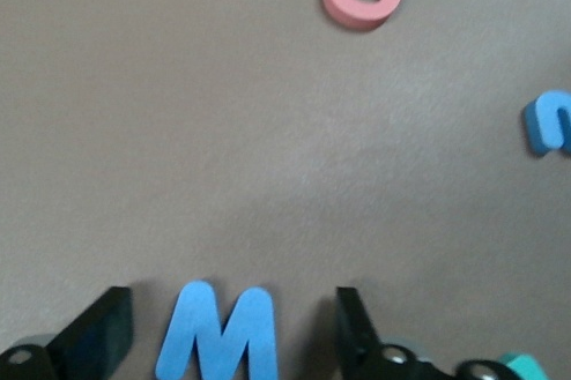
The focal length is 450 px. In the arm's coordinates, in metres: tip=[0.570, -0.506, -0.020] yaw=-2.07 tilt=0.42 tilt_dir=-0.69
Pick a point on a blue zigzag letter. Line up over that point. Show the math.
Blue zigzag letter: at (194, 322)
Where the gripper would land: (233, 317)
Offset right in the image ~ -0.013 m
Offset up in the image ~ 0.000 m
Image right, in the arm's axes = (cos(yaw), sin(yaw)) = (cos(-2.07), sin(-2.07)) = (-0.479, -0.878)
Image up, in the arm's axes = (-sin(yaw), cos(yaw)) = (0.878, -0.479)
Move = offset right * image right + offset up * image up = -0.013 * (-0.479, -0.878) + 0.000 * (0.878, -0.479) = (0.006, 0.011) m
New position = tip + move = (0.570, -0.506) + (0.006, 0.011) = (0.576, -0.495) m
Distance to move = sqrt(0.006**2 + 0.011**2) = 0.013 m
Lined up already (within 0.02 m)? 0.013 < 0.02, so yes
